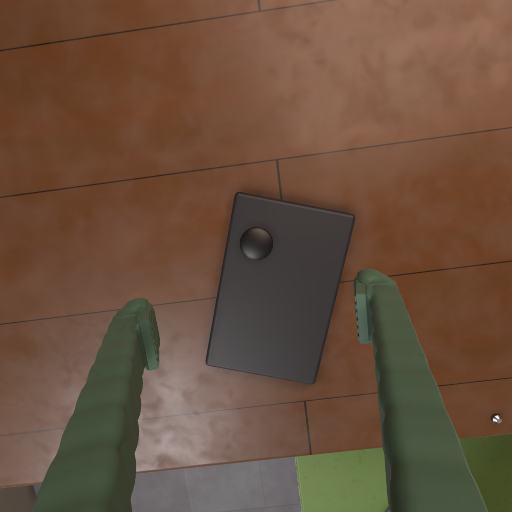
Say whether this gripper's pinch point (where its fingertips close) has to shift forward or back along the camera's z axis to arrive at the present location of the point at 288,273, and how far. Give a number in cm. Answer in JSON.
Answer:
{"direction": "forward", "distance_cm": 10.9}

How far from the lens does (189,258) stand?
0.348 meters

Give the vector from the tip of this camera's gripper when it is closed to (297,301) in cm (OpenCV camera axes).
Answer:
(4.6, 1.1, 11.4)

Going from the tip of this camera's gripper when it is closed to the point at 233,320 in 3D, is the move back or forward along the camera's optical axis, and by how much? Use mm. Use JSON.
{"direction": "forward", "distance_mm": 119}

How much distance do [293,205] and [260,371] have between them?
0.623 feet

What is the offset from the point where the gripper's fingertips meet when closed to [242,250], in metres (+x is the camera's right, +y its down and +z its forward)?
(-0.014, -0.045, 0.101)

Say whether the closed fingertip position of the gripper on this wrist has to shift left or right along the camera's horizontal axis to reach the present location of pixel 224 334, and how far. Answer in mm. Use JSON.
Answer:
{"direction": "left", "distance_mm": 35}

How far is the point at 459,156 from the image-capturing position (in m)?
0.327

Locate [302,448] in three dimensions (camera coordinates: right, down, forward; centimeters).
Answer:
(5.7, 23.6, 38.7)

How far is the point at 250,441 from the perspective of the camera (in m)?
0.386

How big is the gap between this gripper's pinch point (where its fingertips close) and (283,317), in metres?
0.125

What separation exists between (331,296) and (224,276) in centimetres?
11.8

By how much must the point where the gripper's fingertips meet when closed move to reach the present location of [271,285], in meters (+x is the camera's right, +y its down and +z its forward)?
(0.017, -0.007, 0.111)

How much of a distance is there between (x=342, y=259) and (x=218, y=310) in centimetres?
14.5

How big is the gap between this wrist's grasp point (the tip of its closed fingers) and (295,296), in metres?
0.121

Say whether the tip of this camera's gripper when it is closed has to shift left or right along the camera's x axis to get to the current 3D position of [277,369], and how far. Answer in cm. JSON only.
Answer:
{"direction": "right", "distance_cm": 2.5}

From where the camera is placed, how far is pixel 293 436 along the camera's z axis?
38.4cm

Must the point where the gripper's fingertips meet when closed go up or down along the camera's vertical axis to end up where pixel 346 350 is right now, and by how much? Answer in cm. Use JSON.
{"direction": "down", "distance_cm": 7.0}

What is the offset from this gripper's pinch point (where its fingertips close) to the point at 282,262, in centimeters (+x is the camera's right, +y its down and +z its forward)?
(2.9, -3.2, 10.7)

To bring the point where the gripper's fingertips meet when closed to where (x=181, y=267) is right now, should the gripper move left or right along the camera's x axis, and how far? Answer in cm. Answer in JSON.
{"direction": "left", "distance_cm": 8.2}
